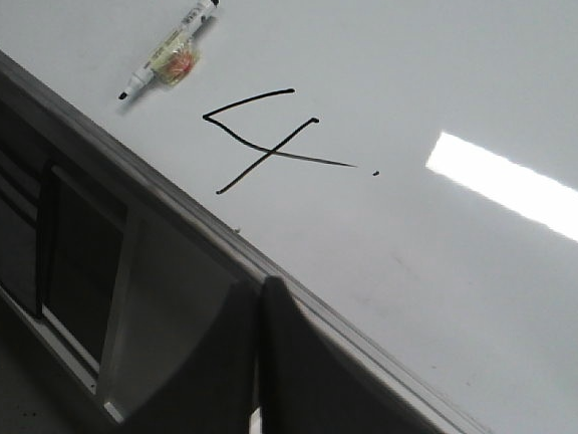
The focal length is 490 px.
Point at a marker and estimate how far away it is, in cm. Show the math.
Position in the image: (172, 59)
Opposite edges: (162, 42), (190, 68)
Size in the image = √((190 - 162)² + (68 - 42)²) = 38 px
Actual size ≈ 3.3 cm
Depth = focal length × actual size / size in the image = 490 × 3.3 / 38 = 42.6 cm
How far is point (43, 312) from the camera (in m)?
0.741
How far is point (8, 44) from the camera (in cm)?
52.9
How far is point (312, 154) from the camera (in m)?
0.401
